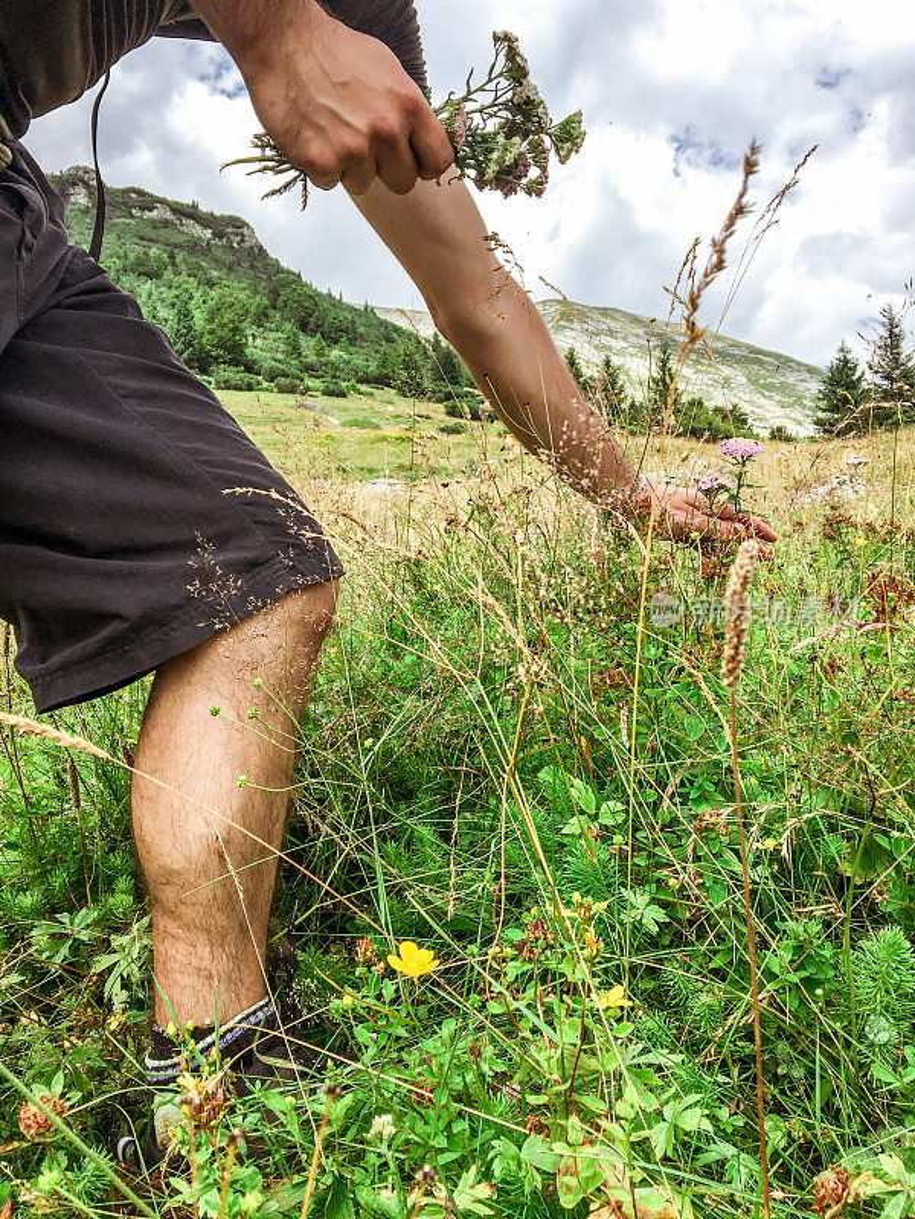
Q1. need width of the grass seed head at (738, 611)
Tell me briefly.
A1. Best guess: 0.9 cm.

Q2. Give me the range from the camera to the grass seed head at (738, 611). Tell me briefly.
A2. It's roughly 36.7 cm from the lens.

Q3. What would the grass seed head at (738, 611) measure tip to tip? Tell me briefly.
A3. around 6.0 cm

